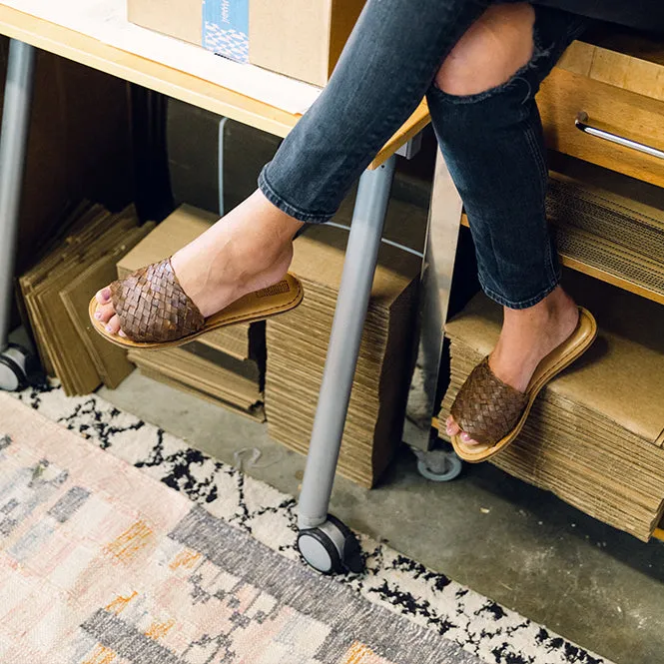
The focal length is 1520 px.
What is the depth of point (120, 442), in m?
2.192
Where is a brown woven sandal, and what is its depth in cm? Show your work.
Position in the image: (177, 313)
Edges: (89, 313), (301, 301)
Apparent size = √((301 - 89)² + (313 - 301)²) = 212 px
Actual size ≈ 24.5 cm
Depth = focal length × actual size / apparent size = 1520 × 24.5 / 212 = 175.7 cm
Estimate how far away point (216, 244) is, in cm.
173.1
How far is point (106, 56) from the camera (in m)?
1.771
